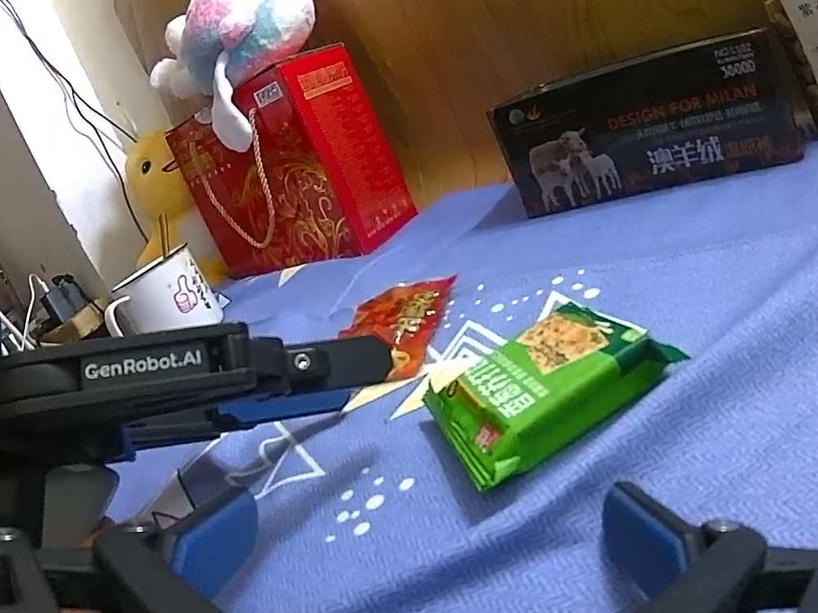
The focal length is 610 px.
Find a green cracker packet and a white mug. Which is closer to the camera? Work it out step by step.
Green cracker packet: pixel (548, 390), depth ≈ 18.5 cm
White mug: pixel (168, 301), depth ≈ 51.8 cm
Comparison: 18.5 < 51.8
Answer: green cracker packet
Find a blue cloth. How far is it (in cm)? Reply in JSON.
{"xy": [807, 398], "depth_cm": 14.5}
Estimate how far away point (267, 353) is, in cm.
17.7
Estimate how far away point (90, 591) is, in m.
0.077
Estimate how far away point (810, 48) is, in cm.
28.9
